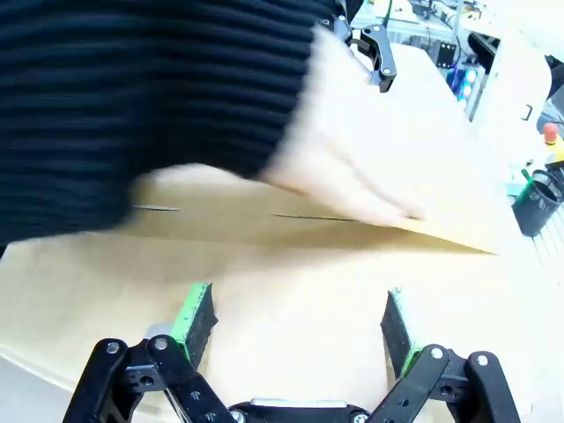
viewer distance to pixel (458,17): 45.3 inches
pixel (512,168) vs pixel (472,40) nearer: pixel (512,168)
distance between pixel (76,308) and pixel (472,40): 88.8 inches
pixel (520,155) z-depth: 19.3 inches
